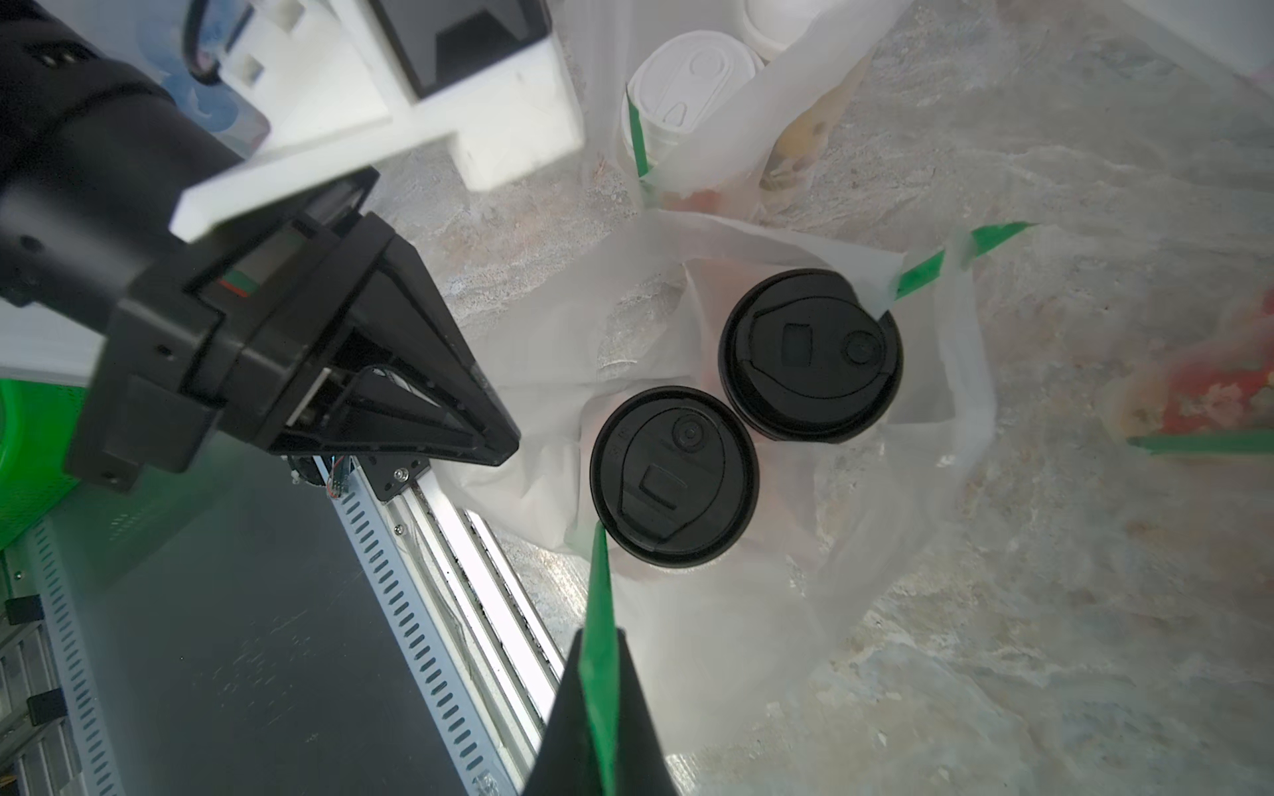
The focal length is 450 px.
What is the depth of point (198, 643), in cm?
46.8
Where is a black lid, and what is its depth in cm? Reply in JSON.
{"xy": [674, 454], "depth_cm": 23.1}
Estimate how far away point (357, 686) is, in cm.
42.5
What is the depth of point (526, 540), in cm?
40.1
